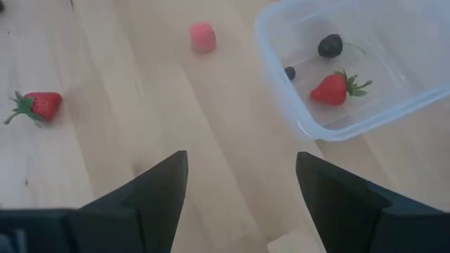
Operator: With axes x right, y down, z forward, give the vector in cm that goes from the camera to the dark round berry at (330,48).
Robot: (11.9, -8.7, 25.2)
